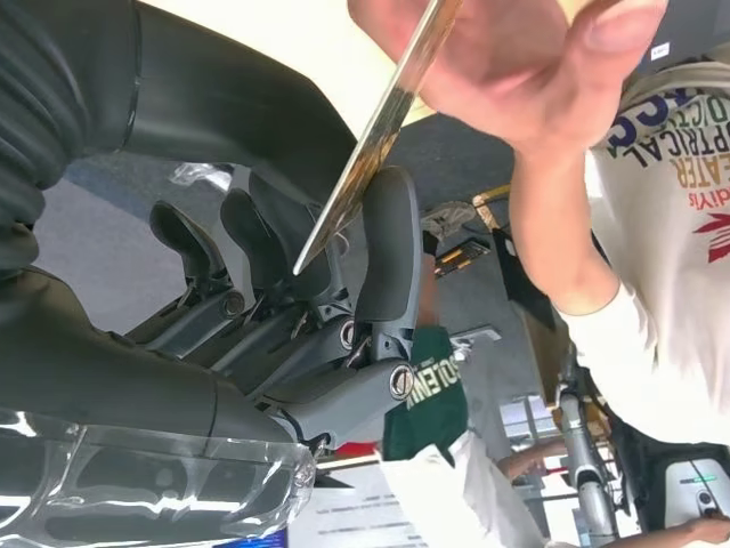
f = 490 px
From where the picture was taken, the surface at (684, 311) is about 0.607 metres away.
The surface at (649, 359) lies at roughly 0.601 metres from the camera.
As far as I can tell, the surface at (711, 308) is 0.590 metres from the camera.
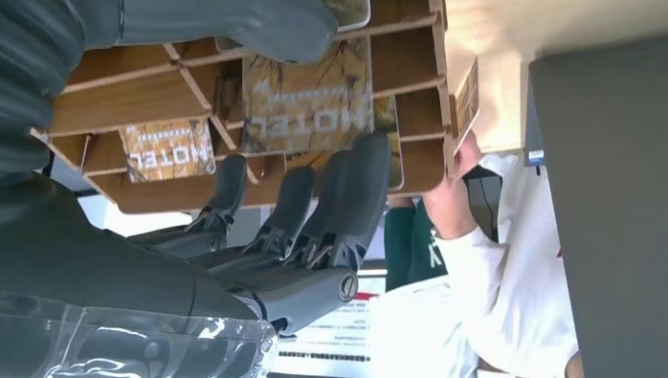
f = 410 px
From where the picture was taken, the surface at (528, 314) is about 0.725 metres away.
The surface at (256, 72) lies at roughly 0.158 metres from the camera.
As far as I can tell, the surface at (556, 162) is 0.268 metres from the camera.
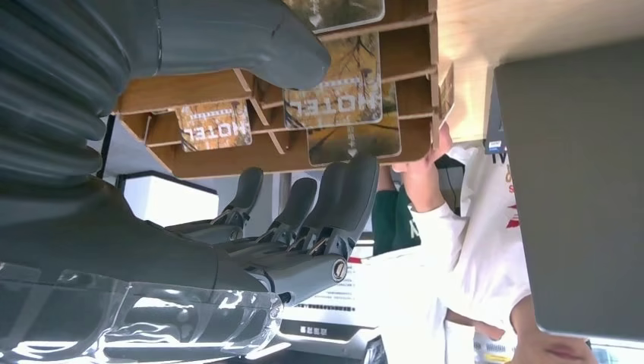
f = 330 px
From where the picture was taken, the surface at (563, 231) is about 0.217 metres away.
The surface at (485, 242) lies at roughly 0.744 metres from the camera.
As far as I can tell, the surface at (597, 252) is 0.203 metres from the camera.
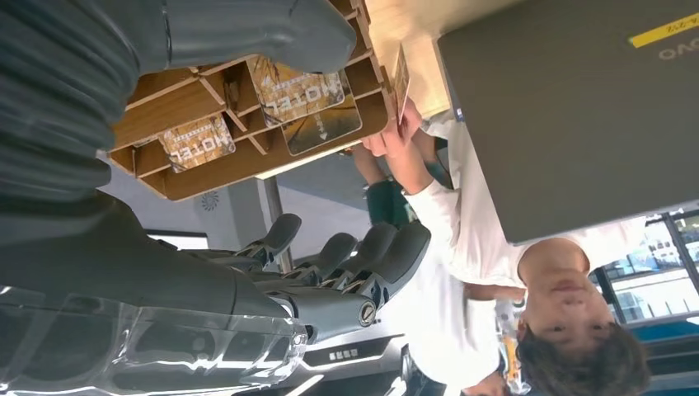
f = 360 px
From where the picture was taken, the surface at (450, 217) is about 0.826 metres away.
The surface at (500, 127) lies at roughly 0.303 metres from the camera.
As far as I can tell, the surface at (518, 232) is 0.255 metres from the camera.
